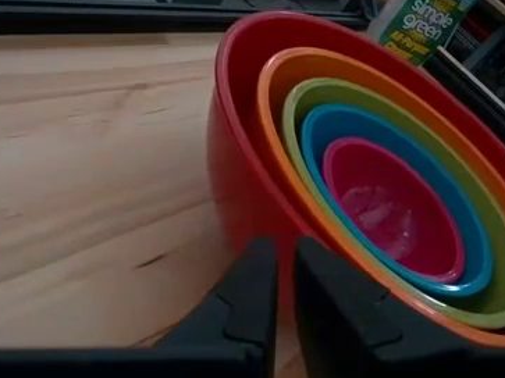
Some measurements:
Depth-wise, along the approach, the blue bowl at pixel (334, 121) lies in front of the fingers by 21.6 centimetres.
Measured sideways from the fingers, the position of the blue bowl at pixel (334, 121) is 4.9 centimetres right.
